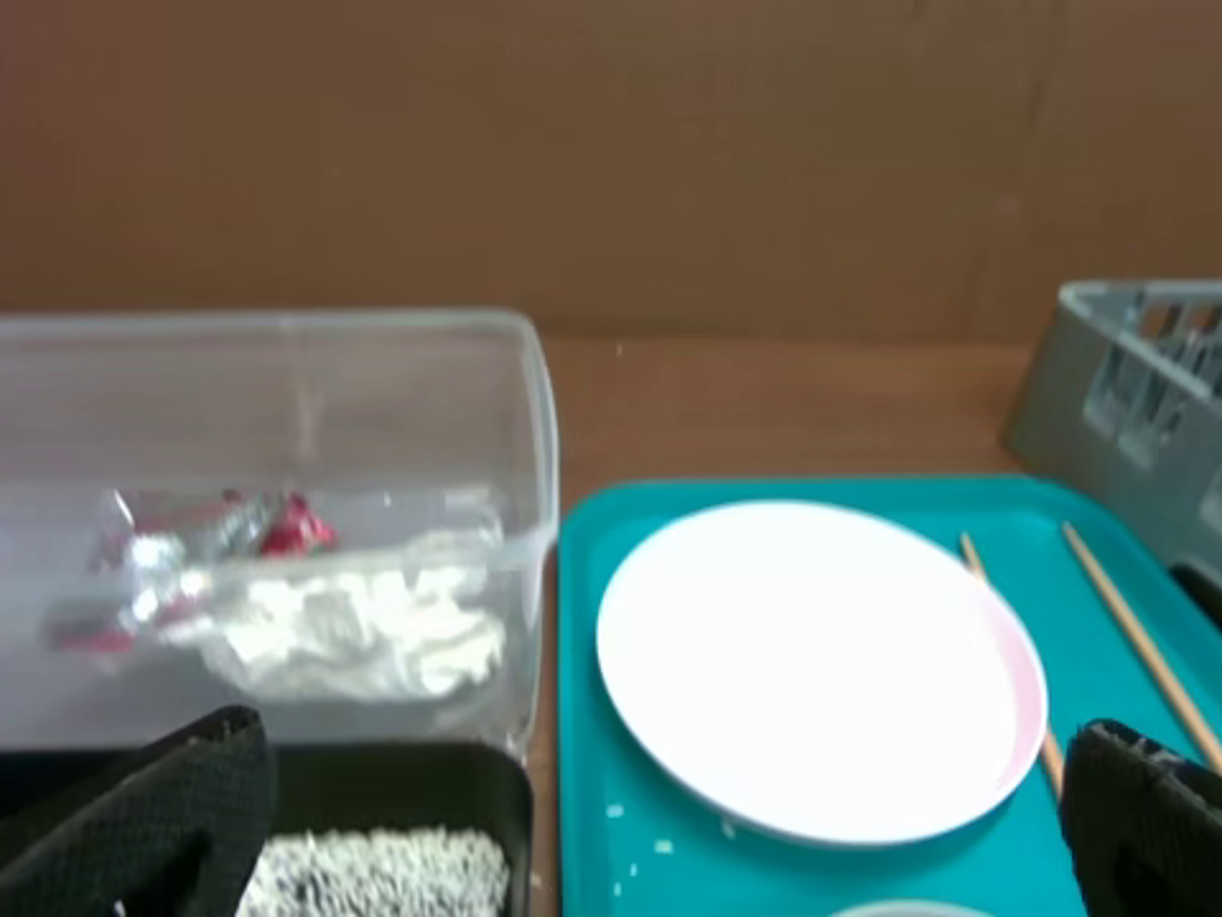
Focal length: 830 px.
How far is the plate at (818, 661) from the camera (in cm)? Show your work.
True size ≈ 18.2 cm
Edge pixels: (599, 619), (1042, 729)
Size in pixels = √((1042 - 599)² + (729 - 619)²) = 456 px
Distance = focal length · true size / size in pixels = 830 · 18.2 / 456 = 33.1 cm
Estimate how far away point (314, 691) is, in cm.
29.6
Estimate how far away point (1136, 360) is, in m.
0.44
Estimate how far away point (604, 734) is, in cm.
32.5
